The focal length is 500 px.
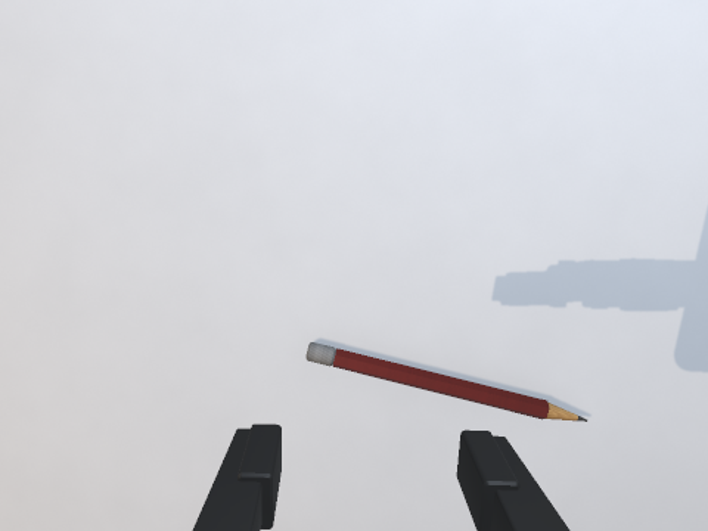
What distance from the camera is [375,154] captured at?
21.4 cm

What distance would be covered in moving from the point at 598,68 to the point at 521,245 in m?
0.077

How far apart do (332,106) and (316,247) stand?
0.198ft

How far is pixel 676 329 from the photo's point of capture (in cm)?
21.9

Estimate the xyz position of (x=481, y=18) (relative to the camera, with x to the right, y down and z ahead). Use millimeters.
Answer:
(52, -102, 210)

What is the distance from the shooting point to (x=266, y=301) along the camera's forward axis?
8.65 inches

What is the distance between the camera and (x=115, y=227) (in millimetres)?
218

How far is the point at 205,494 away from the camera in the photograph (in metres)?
0.227

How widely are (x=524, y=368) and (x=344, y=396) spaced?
0.079 m

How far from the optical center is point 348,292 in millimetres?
219

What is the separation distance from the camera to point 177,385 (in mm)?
223

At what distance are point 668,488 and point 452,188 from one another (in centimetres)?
15.9

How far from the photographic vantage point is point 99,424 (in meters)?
0.225

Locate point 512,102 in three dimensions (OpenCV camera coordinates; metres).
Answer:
(0.065, -0.068, 0.213)
